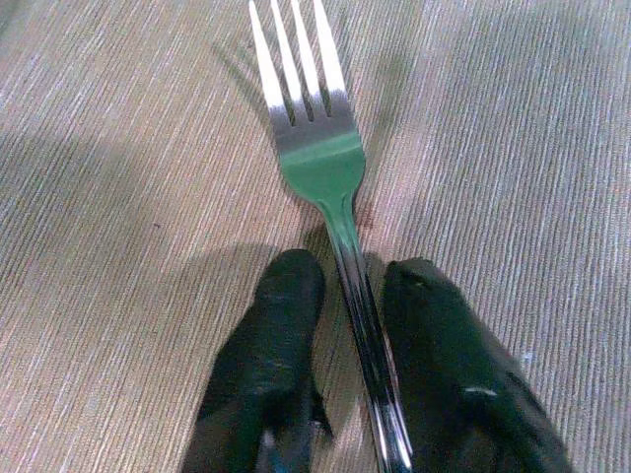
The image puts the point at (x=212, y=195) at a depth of 12 cm.
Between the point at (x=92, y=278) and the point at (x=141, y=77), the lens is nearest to the point at (x=92, y=278).
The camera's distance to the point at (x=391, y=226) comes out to 12 cm.
